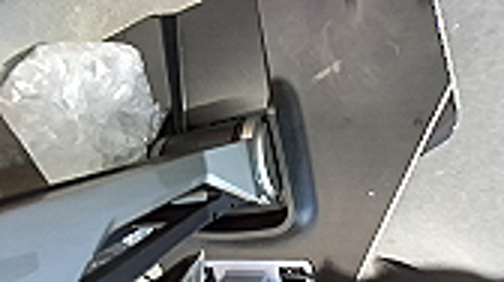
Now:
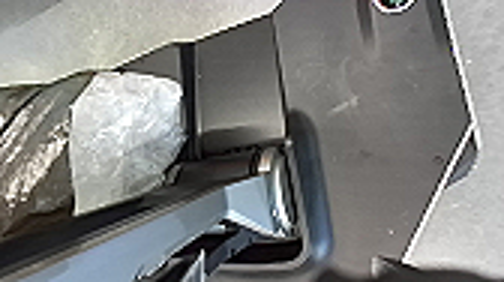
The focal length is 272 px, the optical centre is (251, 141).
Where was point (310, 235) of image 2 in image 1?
[295, 202]
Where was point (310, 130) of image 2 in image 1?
[293, 98]
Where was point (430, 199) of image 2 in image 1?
[409, 162]
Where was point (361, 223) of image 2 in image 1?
[343, 188]
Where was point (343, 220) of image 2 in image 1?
[326, 185]
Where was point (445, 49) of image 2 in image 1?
[427, 8]
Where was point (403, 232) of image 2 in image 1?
[383, 196]
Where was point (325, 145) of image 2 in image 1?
[308, 113]
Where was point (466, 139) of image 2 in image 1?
[445, 100]
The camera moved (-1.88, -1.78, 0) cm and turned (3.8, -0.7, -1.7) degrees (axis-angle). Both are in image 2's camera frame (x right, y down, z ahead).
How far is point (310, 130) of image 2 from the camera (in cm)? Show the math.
Same point in image 1: (293, 98)
Lens distortion: small
With the camera's turn undone = (293, 98) rotated by (-3.8, 0.7, 1.7) degrees = (297, 118)
Shift in x = 297 - 310 = -13 px
Pixels from centre = 297 - 251 = 46 px
Depth = (focal length * move right - pixels from centre * move ahead) / shift = (272 * (-1.88) - 46 * 0) / (-13) = (-511.36 - 0) / (-13) = -511.36 / (-13) = 39.3 cm
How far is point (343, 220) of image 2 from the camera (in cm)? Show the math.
Same point in image 1: (326, 185)
Lens distortion: small
With the camera's turn undone = (326, 185) rotated by (-3.8, 0.7, 1.7) degrees = (329, 206)
Shift in x = 329 - 343 = -14 px
Pixels from centre = 329 - 251 = 78 px
Depth = (focal length * move right - pixels from centre * move ahead) / shift = (272 * (-1.88) - 78 * 0) / (-14) = (-511.36 - 0) / (-14) = -511.36 / (-14) = 36.5 cm
